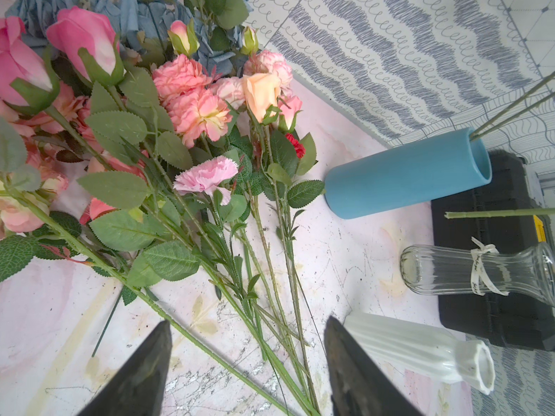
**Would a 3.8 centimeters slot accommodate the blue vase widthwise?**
no

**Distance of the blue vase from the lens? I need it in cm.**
The blue vase sits 33.5 centimeters from the camera.

